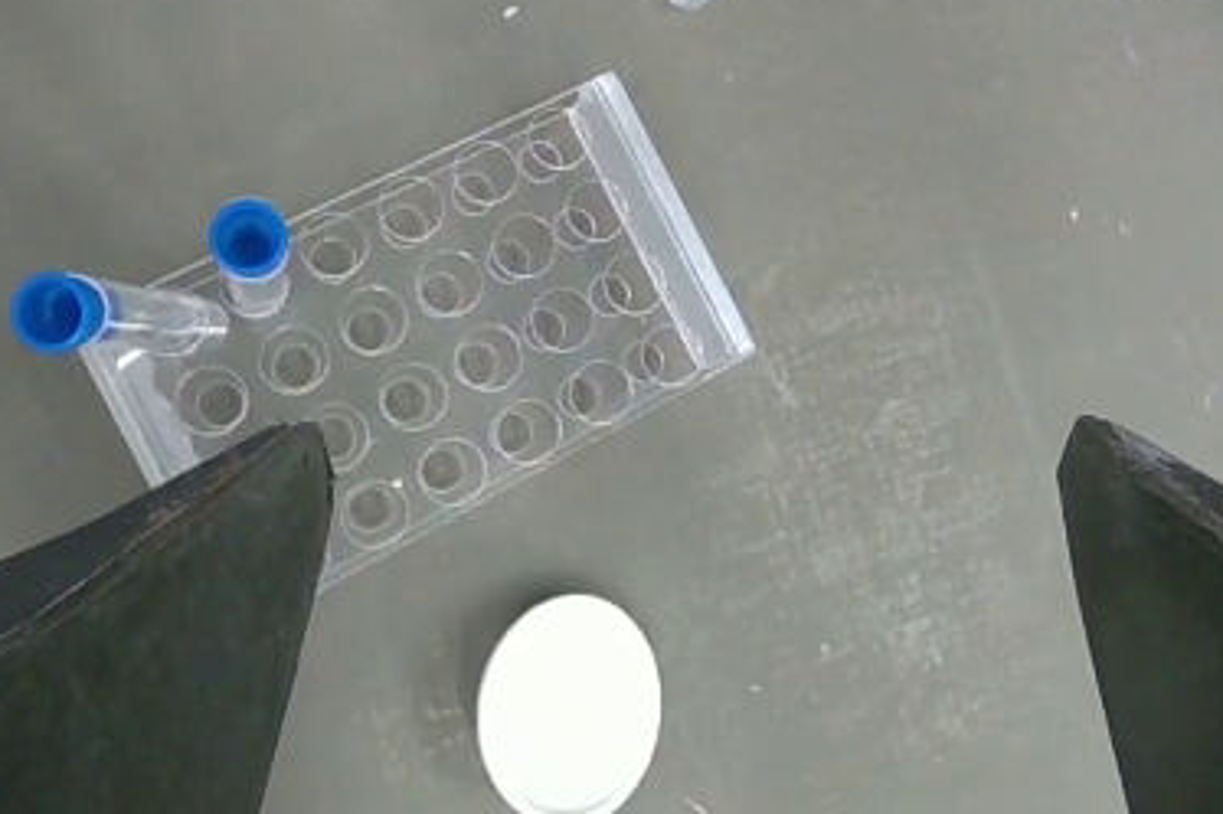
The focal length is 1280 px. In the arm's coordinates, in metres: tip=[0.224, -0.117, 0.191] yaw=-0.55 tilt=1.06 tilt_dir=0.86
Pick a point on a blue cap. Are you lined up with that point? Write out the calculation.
Blue cap: pixel (57, 308)
Where the gripper would land if lowered straight down: (510, 486)
Offset right in the picture ≈ -0.089 m
Offset up in the picture ≈ 0.028 m
Picture right, in the arm's axes = (cos(yaw), sin(yaw)) = (cos(-0.55), sin(-0.55)) = (0.853, -0.523)
Picture up, in the arm's axes = (-sin(yaw), cos(yaw)) = (0.523, 0.853)
Move = offset right × picture right + offset up × picture up = -0.089 × (0.853, -0.523) + 0.028 × (0.523, 0.853) = (-0.061, 0.070) m
Goal = tip + move = (0.224, -0.117) + (-0.061, 0.070) = (0.163, -0.047) m
Distance to move = √((-0.061)² + 0.070²) = 0.093 m
Lined up (within 0.02 m)? 0.093 ≥ 0.02, so no
